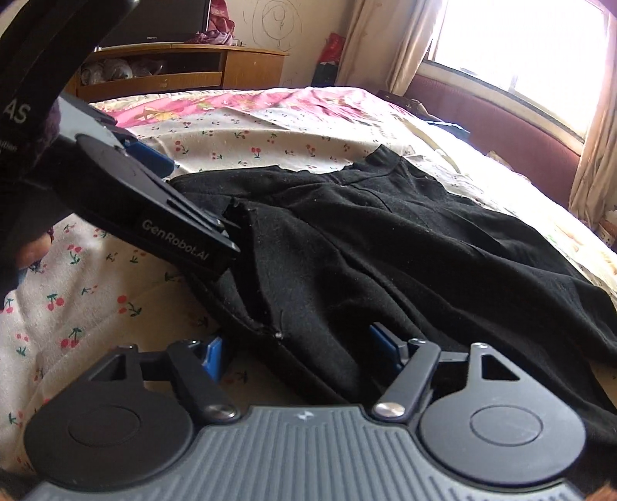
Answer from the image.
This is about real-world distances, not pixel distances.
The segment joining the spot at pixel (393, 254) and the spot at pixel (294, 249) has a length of 7.7 cm.
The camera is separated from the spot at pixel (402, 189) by 32.1 cm.
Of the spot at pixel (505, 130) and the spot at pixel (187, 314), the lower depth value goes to the spot at pixel (187, 314).
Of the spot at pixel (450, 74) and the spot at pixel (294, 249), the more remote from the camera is the spot at pixel (450, 74).
